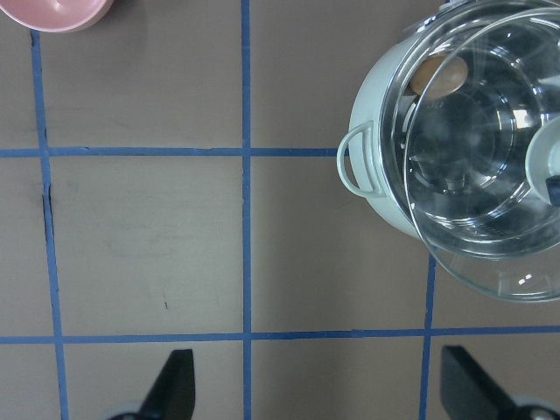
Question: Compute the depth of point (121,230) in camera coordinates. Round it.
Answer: 50 cm

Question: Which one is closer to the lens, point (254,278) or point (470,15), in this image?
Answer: point (470,15)

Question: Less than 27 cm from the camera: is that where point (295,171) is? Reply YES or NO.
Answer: NO

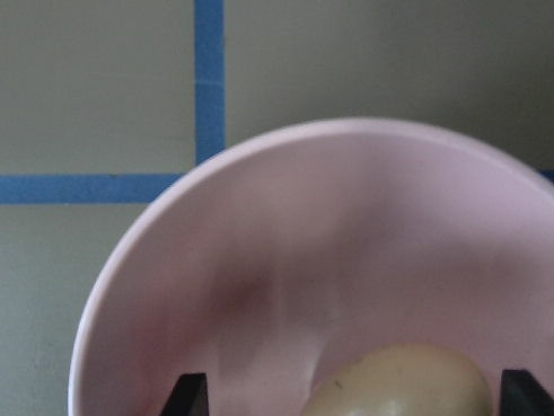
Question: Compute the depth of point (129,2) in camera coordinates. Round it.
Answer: 18 cm

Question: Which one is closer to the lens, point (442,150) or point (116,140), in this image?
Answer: point (442,150)

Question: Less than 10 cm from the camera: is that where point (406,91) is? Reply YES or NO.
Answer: NO

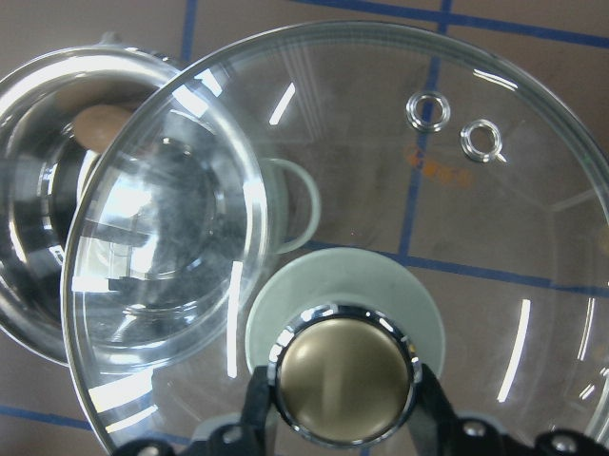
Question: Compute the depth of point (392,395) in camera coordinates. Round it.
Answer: 13 cm

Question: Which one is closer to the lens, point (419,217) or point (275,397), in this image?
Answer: point (275,397)

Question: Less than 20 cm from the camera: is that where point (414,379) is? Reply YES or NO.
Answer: YES

